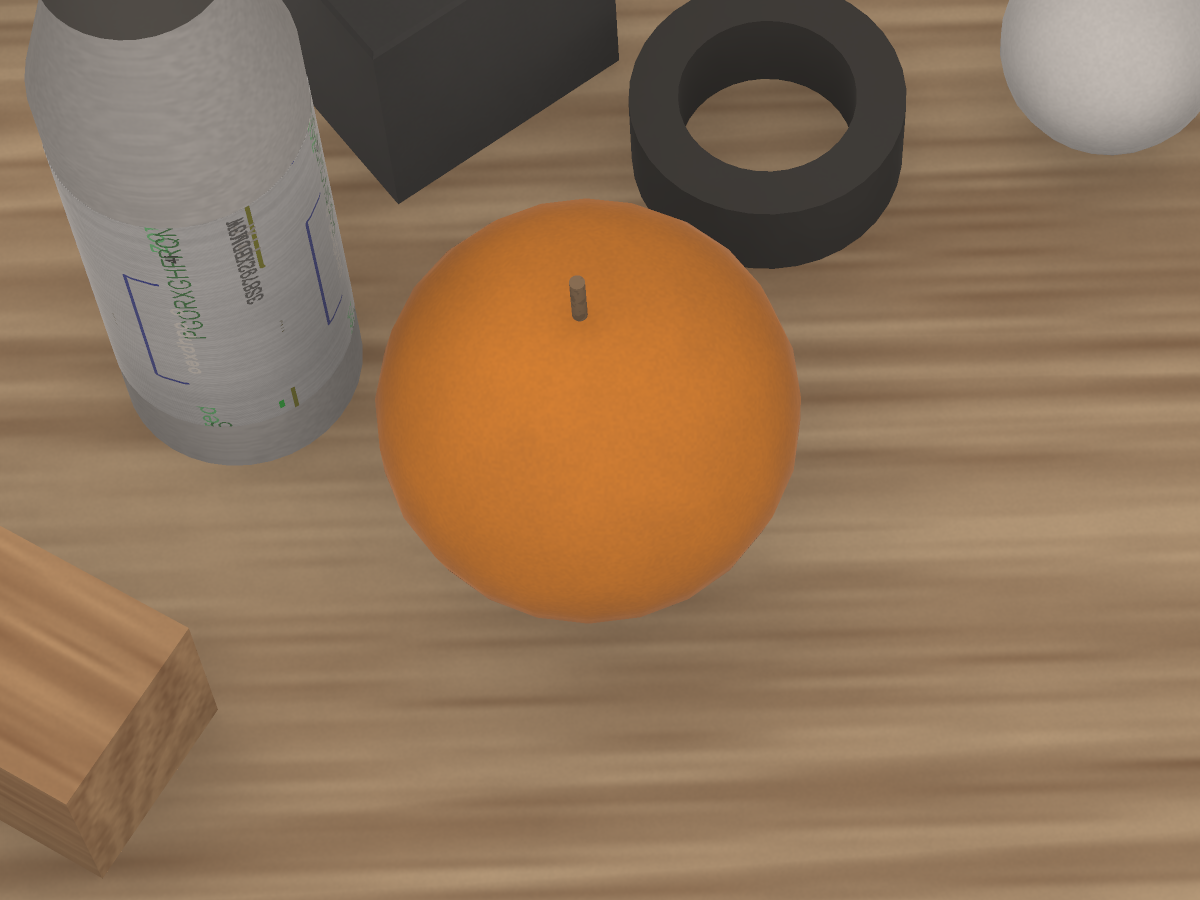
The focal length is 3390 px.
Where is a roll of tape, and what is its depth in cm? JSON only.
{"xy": [779, 200], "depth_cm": 59.6}
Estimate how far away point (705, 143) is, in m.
0.625
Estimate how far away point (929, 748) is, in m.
0.568
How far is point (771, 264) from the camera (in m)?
0.610
